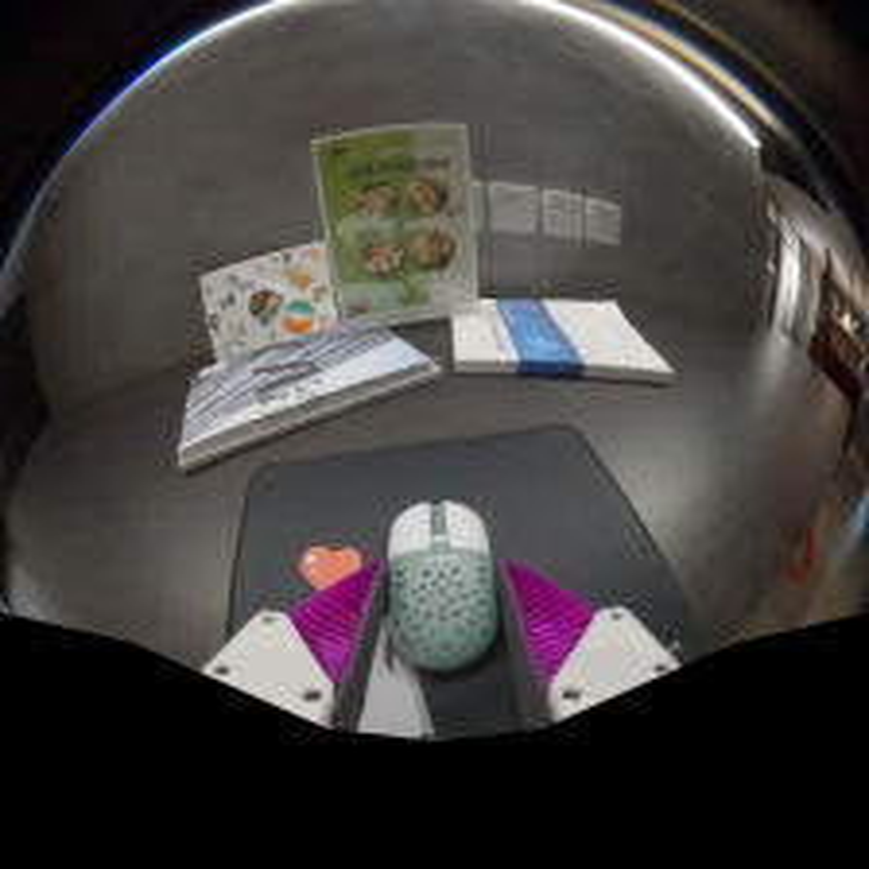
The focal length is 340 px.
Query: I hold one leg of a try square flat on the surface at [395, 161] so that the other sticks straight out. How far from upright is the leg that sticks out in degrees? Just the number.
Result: 89
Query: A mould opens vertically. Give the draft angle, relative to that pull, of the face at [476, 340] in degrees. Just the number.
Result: 88
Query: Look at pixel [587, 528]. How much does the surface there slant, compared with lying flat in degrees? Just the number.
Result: 0
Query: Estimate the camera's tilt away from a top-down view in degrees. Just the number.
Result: 51
